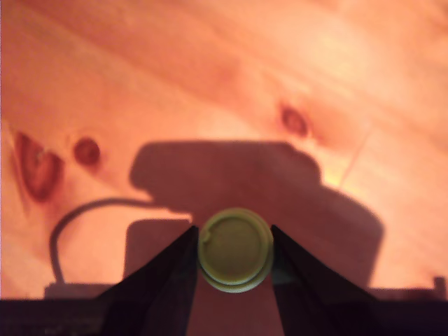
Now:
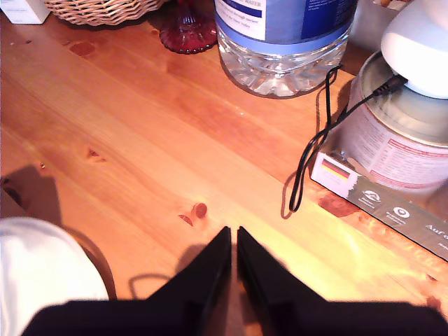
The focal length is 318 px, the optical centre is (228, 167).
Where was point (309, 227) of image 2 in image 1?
out of view
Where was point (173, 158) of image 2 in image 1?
out of view
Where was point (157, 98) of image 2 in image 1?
out of view
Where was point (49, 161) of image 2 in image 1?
out of view
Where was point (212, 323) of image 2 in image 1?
on the gripper
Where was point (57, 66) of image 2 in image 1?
out of view
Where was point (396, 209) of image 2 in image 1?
out of view
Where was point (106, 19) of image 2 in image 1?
out of view
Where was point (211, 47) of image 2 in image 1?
out of view
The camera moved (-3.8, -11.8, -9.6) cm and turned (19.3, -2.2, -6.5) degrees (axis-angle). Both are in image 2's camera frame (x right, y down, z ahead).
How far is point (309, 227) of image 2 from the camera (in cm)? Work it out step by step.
Same point in image 1: out of view, so can't triangulate
Depth: about 31.1 cm
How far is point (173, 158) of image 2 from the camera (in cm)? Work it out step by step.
Same point in image 1: out of view, so can't triangulate
Depth: about 36.0 cm
